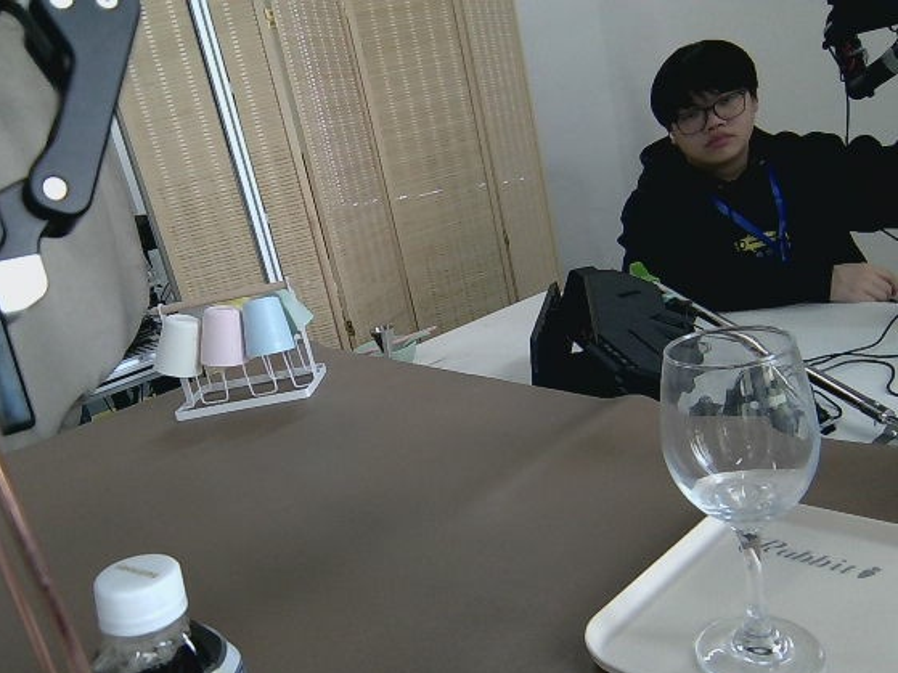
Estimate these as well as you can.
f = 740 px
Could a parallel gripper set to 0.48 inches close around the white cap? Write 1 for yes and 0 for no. 0
